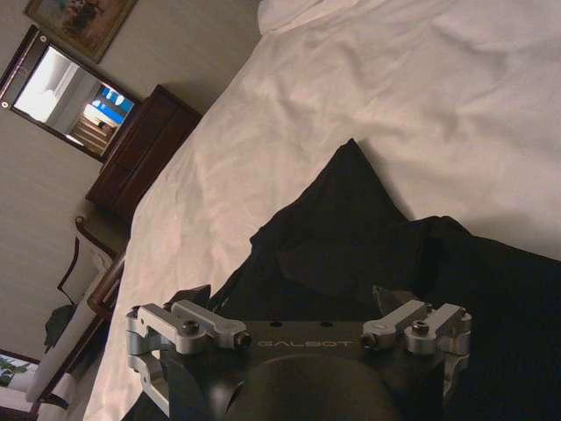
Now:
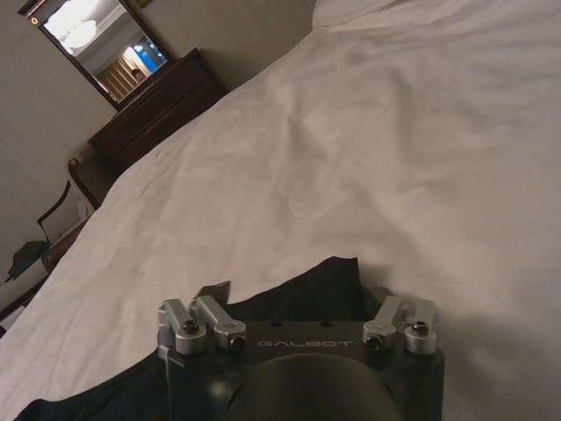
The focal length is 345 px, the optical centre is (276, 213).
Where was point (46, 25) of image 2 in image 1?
[15, 105]
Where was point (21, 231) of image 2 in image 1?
[45, 302]
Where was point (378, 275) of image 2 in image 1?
[366, 144]
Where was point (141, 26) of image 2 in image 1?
[101, 79]
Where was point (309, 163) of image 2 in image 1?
[305, 118]
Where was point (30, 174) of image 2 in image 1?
[38, 245]
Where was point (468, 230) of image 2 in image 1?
[401, 103]
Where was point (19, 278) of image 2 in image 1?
[58, 344]
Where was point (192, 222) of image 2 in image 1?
[236, 188]
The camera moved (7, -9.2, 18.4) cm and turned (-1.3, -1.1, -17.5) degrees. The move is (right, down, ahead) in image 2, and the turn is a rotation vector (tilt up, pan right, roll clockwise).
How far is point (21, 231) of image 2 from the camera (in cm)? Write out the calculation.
Same point in image 1: (45, 302)
Lens distortion: small
Corrected for the turn = (45, 302) rotated by (1.3, 1.1, 17.5) degrees = (41, 222)
Disparity in x = 41 - 21 = 20 px
Pixels from centre = 41 - 276 = -235 px
Depth = (focal length * move right - pixels from centre * move ahead) / disparity = (345 * 7 - (-235) * 18.4) / 20 = (2415 - (-4324)) / 20 = 6739 / 20 = 336.9 cm
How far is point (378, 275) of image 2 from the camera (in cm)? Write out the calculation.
Same point in image 1: (366, 144)
Lens distortion: small
Corrected for the turn = (366, 144) rotated by (1.3, 1.1, 17.5) degrees = (391, 167)
Disparity in y = 167 - 275 = -108 px
Pixels from centre = 167 - 213 = -46 px
Depth = (focal length * move down - pixels from centre * move ahead) / disparity = (345 * (-9.2) - (-46) * 18.4) / (-108) = (-3174 - (-846.4)) / (-108) = -2327.6 / (-108) = 21.6 cm
